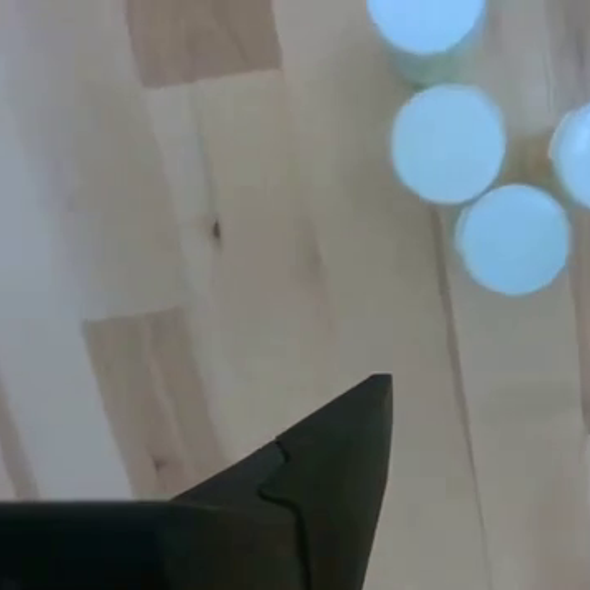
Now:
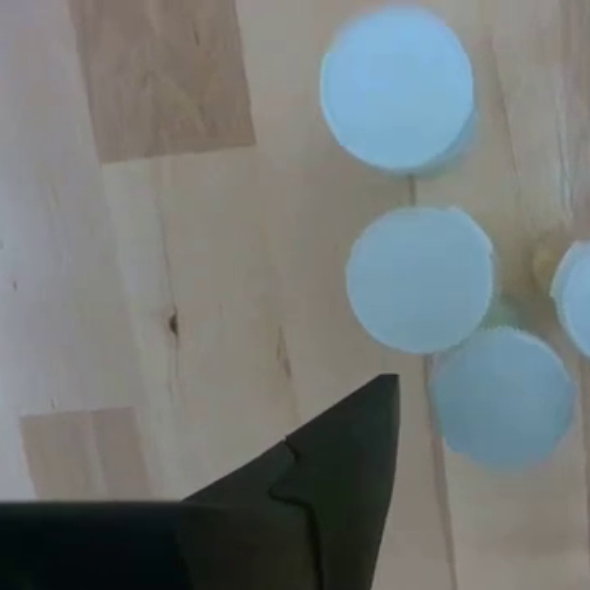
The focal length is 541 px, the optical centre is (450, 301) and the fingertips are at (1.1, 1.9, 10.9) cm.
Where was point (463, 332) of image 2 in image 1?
[482, 186]
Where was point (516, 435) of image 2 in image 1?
[526, 266]
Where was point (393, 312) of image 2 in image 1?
[432, 167]
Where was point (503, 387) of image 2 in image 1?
[515, 229]
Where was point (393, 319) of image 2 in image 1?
[432, 173]
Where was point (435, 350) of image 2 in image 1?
[463, 200]
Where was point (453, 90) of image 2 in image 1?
out of view
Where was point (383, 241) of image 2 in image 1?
[419, 113]
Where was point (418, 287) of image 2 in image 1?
[447, 150]
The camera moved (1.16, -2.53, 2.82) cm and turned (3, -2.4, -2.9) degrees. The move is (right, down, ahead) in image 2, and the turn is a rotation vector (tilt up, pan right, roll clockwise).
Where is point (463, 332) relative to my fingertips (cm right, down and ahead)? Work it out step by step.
Match in image 1: (482, 186)
Lens distortion: small
Corrected for the turn = (482, 186) rotated by (-3, 2.4, 2.9) degrees = (509, 217)
Parallax in y = 217 - 332 = -115 px
Pixels from centre = 217 - 301 = -84 px
Depth = (focal length * move down - pixels from centre * move ahead) / parallax = (541 * (-2.53) - (-84) * 2.82) / (-115) = (-1368.73 - (-236.88)) / (-115) = -1131.85 / (-115) = 9.8 cm
Right of the camera = (x - centre x) * depth / focal length = (463 - 450) * 9.8 / 541 = 0.2 cm
Down from the camera = (y - centre y) * depth / focal length = (332 - 301) * 9.8 / 541 = 0.6 cm
Offset = (right, down, depth) - fingertips = (0.2, 0.6, 9.8) - (1.1, 1.9, 10.9) = (-0.9, -1.3, -1.1) cm
Is that point where the fingertips would close? maybe
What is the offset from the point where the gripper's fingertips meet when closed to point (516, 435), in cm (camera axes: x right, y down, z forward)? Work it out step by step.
Match in image 1: (526, 266)
Lens distortion: small
Corrected for the turn = (526, 266) rotated by (-3, 2.4, 2.9) degrees = (550, 299)
Parallax in y = 299 - 435 = -136 px
Pixels from centre = 299 - 301 = -2 px
Depth = (focal length * move down - pixels from centre * move ahead) / parallax = (541 * (-2.53) - (-2) * 2.82) / (-136) = (-1368.73 - (-5.64)) / (-136) = -1363.09 / (-136) = 10.0 cm
Right of the camera = (x - centre x) * depth / focal length = (516 - 450) * 10.0 / 541 = 1.2 cm
Down from the camera = (y - centre y) * depth / focal length = (435 - 301) * 10.0 / 541 = 2.5 cm
Offset = (right, down, depth) - fingertips = (1.2, 2.5, 10.0) - (1.1, 1.9, 10.9) = (0.1, 0.6, -0.9) cm
Is that point where the fingertips would close? yes
